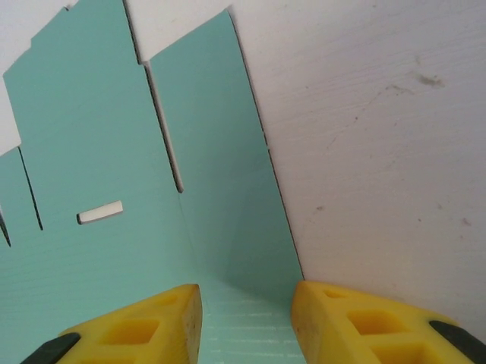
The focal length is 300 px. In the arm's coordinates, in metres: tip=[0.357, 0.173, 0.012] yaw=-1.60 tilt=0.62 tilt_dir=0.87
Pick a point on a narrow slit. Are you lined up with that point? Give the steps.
Narrow slit: at (33, 196)
Going straight down, the gripper lands at: (247, 294)
Error right in the picture ≈ -0.121 m
Error up in the picture ≈ 0.024 m
Picture right, in the arm's axes = (cos(yaw), sin(yaw)) = (cos(-1.60), sin(-1.60)) = (-0.029, -1.000)
Picture up, in the arm's axes = (-sin(yaw), cos(yaw)) = (1.000, -0.029)
Move = error right × picture right + error up × picture up = -0.121 × (-0.029, -1.000) + 0.024 × (1.000, -0.029) = (0.028, 0.120) m
Target = tip + move = (0.357, 0.173) + (0.028, 0.120) = (0.385, 0.293) m
Distance to move = √(0.028² + 0.120²) = 0.123 m
Lined up (within 0.02 m)? 0.123 ≥ 0.02, so no
